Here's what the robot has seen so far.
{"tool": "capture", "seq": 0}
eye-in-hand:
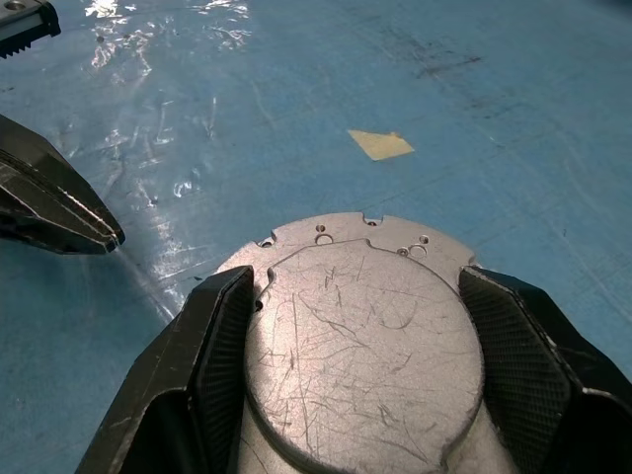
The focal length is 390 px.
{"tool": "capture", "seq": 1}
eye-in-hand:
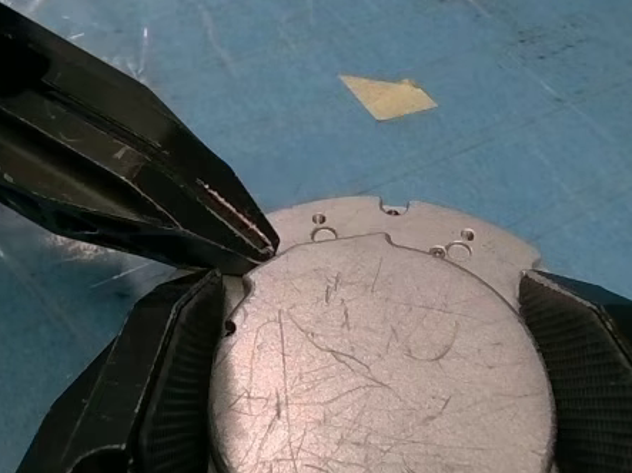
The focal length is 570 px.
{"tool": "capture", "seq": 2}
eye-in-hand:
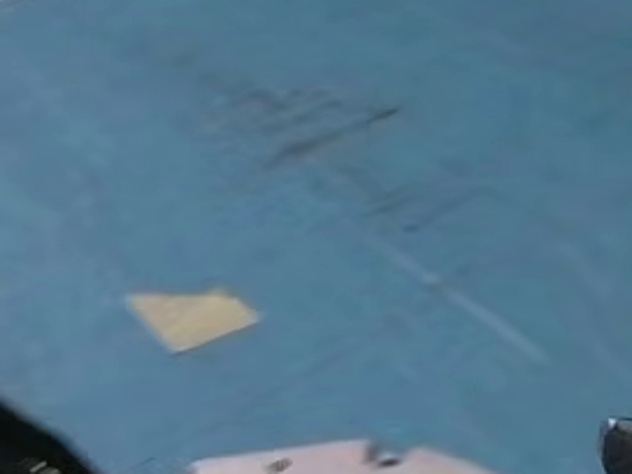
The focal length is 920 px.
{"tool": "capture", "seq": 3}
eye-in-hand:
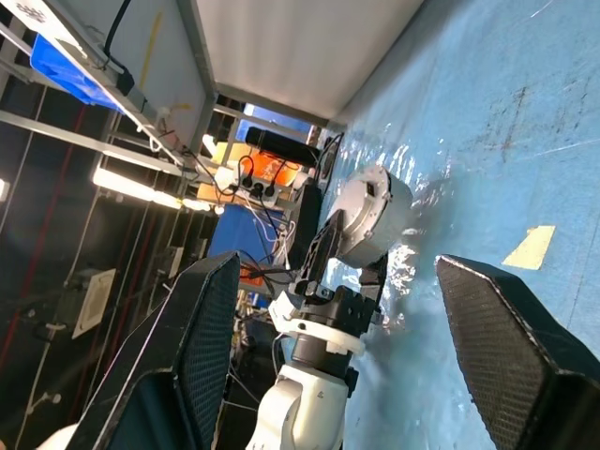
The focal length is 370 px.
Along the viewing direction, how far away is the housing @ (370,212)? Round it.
The camera sees the housing @ (370,212) at a depth of 31 cm.

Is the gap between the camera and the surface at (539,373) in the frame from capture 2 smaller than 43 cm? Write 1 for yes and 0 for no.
1

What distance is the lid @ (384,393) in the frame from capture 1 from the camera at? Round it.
From the lens, the lid @ (384,393) in the frame from capture 1 is about 9 cm away.

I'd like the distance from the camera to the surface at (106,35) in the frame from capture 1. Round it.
Looking through the camera, the surface at (106,35) in the frame from capture 1 is about 22 cm away.

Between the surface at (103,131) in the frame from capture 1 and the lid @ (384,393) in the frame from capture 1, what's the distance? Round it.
The 3D distance between the surface at (103,131) in the frame from capture 1 and the lid @ (384,393) in the frame from capture 1 comes to 7 cm.

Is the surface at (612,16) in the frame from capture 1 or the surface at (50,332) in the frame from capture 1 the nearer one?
Comparing the surface at (612,16) in the frame from capture 1 and the surface at (50,332) in the frame from capture 1, the smaller distance from the camera belongs to the surface at (50,332) in the frame from capture 1.

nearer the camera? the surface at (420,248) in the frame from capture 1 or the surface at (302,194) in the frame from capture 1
Of the surface at (420,248) in the frame from capture 1 and the surface at (302,194) in the frame from capture 1, the camera is closer to the surface at (420,248) in the frame from capture 1.

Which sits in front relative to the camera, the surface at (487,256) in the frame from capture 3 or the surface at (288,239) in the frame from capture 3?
Comparing the surface at (487,256) in the frame from capture 3 and the surface at (288,239) in the frame from capture 3, the smaller distance from the camera belongs to the surface at (487,256) in the frame from capture 3.

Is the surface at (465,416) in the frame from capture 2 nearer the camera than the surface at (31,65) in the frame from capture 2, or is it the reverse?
Depth-wise, of the surface at (465,416) in the frame from capture 2 and the surface at (31,65) in the frame from capture 2, the nearer is the surface at (465,416) in the frame from capture 2.

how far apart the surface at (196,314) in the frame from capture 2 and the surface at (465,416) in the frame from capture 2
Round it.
From the surface at (196,314) in the frame from capture 2 to the surface at (465,416) in the frame from capture 2 it is 7 cm.

